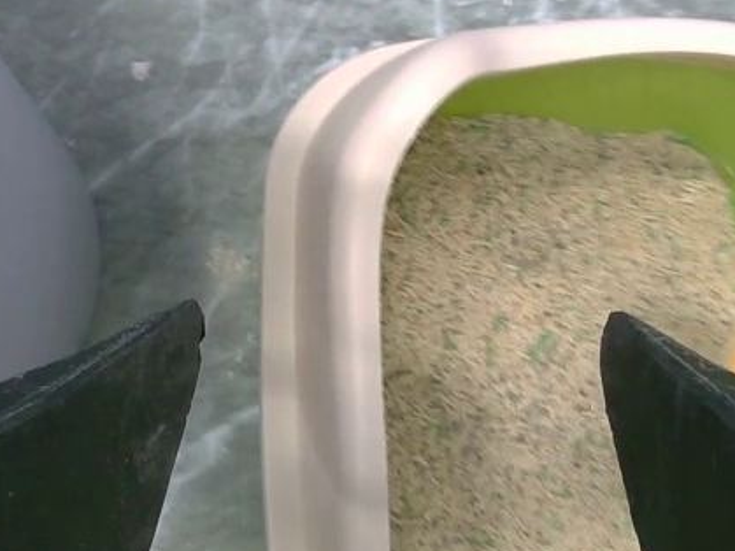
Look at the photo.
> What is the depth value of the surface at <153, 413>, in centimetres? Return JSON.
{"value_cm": 12.9}
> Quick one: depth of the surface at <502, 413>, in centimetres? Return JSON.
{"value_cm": 33.2}
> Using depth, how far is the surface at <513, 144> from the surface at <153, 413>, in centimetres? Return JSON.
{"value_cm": 25.7}
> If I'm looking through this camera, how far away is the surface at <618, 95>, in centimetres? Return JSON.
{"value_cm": 33.3}
